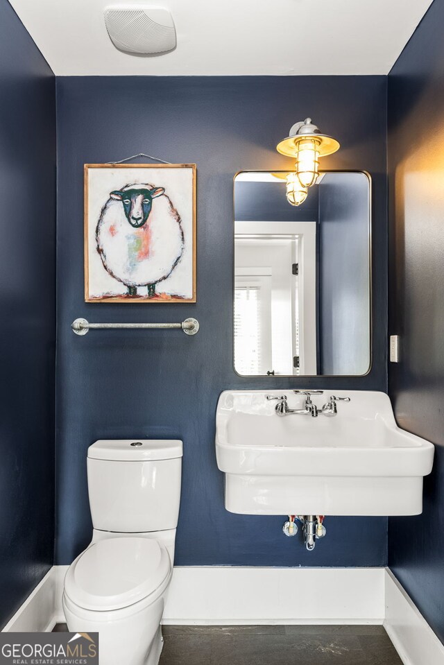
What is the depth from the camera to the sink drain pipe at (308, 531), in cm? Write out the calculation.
Opposite edges: (282, 531), (326, 531)
True span parallel to the image plane ≈ 16.8 cm
Apparent span = 326 - 282 = 44 px
Focal length ≈ 490 px
Distance from the camera = focal length × true span / apparent span = 490 × 16.8 / 44 = 187.1 cm
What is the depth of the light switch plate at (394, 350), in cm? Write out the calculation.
Opposite edges: (394, 334), (394, 363)
True span parallel to the image plane ≈ 11.9 cm
Apparent span = 363 - 334 = 29 px
Distance from the camera = focal length × true span / apparent span = 490 × 11.9 / 29 = 201.1 cm
